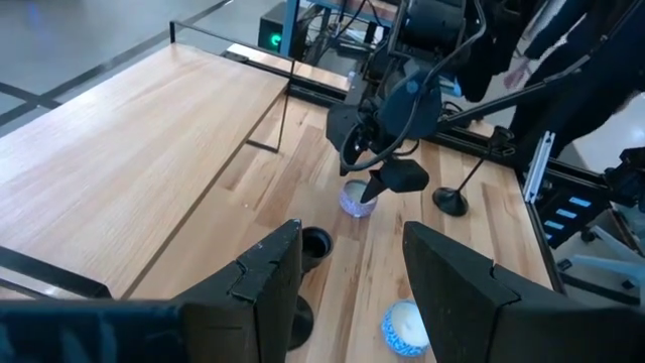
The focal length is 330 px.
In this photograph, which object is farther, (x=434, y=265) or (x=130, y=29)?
(x=130, y=29)

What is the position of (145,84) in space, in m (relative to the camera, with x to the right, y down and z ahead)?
(-0.235, -0.132, 0.426)

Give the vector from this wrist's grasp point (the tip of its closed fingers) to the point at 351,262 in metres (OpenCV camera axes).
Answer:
(0.029, 0.095, 0.368)

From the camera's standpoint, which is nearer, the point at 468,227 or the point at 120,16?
the point at 468,227

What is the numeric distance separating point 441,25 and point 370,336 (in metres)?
0.38

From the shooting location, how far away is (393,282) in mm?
470

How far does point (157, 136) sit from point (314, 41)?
8.408ft

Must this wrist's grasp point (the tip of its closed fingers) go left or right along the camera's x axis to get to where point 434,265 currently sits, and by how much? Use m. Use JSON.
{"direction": "right", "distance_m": 0.018}

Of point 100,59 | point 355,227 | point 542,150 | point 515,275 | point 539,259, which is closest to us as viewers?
point 515,275

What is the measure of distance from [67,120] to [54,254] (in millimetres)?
174

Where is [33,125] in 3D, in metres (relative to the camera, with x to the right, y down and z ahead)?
(-0.297, -0.060, 0.330)

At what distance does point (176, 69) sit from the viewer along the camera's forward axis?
46.9 centimetres

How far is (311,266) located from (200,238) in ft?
0.76

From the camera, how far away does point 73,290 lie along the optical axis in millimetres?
203

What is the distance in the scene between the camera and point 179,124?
0.39m

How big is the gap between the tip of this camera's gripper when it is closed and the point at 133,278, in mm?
213

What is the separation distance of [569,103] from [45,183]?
33.00 inches

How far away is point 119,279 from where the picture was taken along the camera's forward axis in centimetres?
24.3

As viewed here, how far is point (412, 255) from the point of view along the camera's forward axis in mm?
97

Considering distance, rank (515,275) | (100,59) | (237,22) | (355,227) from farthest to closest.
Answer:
(237,22) > (100,59) > (355,227) > (515,275)

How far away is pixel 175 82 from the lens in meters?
0.44

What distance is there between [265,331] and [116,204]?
0.28 metres

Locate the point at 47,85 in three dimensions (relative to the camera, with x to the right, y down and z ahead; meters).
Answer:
(-1.628, -0.584, 1.901)

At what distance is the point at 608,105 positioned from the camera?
2.222 ft

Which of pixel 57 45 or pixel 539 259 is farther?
pixel 57 45

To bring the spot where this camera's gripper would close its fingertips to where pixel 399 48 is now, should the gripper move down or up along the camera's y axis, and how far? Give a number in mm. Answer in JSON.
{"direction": "up", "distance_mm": 177}

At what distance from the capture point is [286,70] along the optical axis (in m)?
0.84
